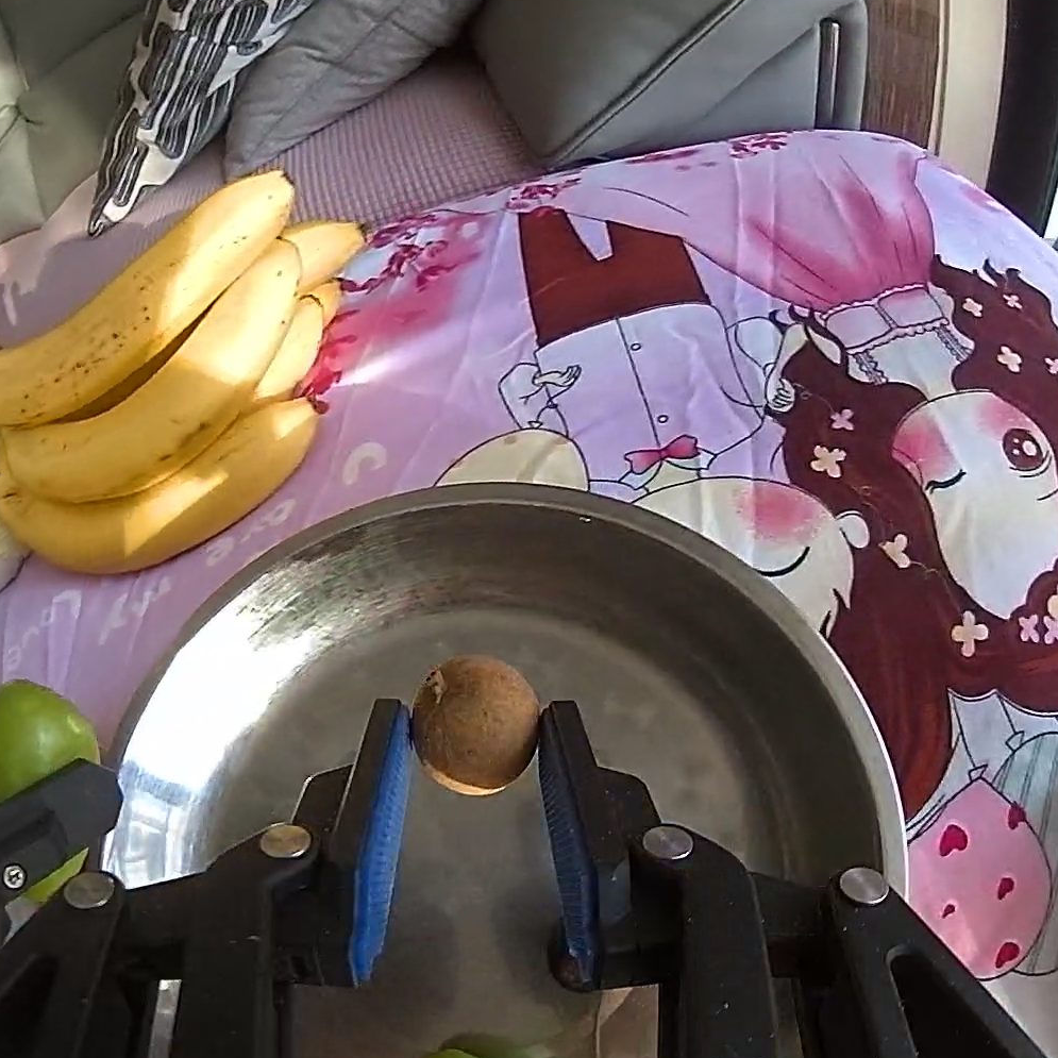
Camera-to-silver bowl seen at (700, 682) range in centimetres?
17.6
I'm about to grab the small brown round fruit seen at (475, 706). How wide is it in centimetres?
2.3
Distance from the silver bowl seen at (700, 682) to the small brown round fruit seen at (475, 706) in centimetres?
9.2
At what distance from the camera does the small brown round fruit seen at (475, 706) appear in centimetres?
11.2
